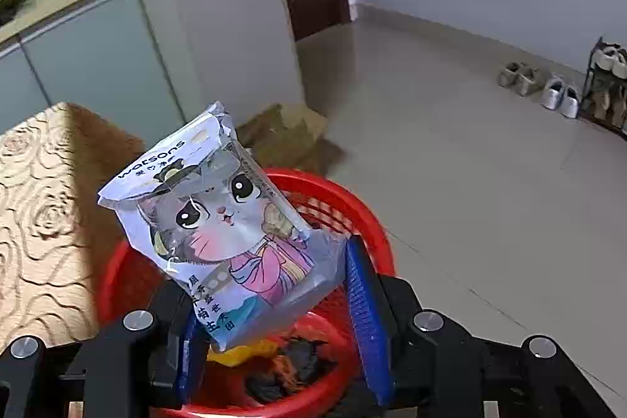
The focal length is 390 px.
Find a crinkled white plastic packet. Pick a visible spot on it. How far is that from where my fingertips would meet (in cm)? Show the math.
Where the fingertips would meet: pixel (287, 261), depth ≈ 12.9 cm
Crinkled white plastic packet: pixel (225, 226), depth ≈ 9.0 cm
Forward = object depth - fingertip depth = 9.0 - 12.9 = -3.9 cm
Right of the fingertips ≈ -1.5 cm
Down from the fingertips ≈ -1.9 cm
Total distance = √(forward² + right² + down²) = √((-3.9)² + (-1.5)² + (-1.9)²) = 4.6 cm
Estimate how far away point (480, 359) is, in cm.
6.2
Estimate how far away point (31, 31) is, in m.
0.884
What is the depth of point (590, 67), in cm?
111.2
